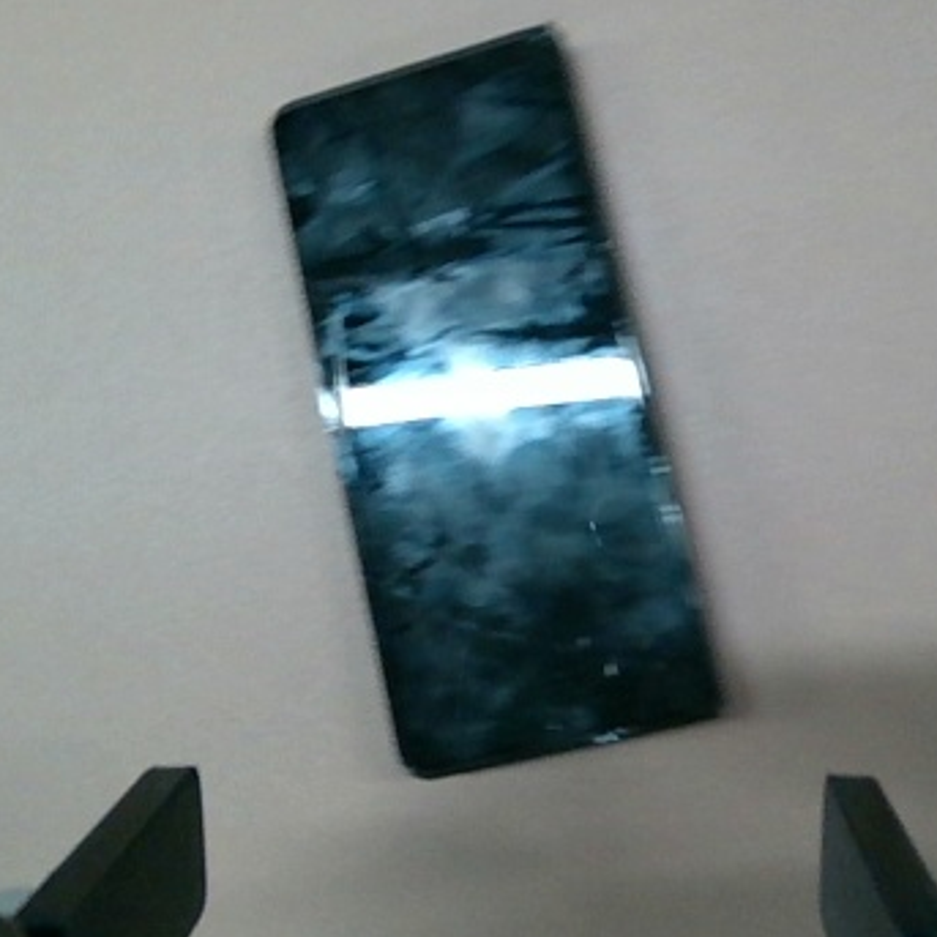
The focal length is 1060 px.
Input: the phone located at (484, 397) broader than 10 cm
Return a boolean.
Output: False
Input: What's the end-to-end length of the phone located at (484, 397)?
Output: Probably 15.7 cm.
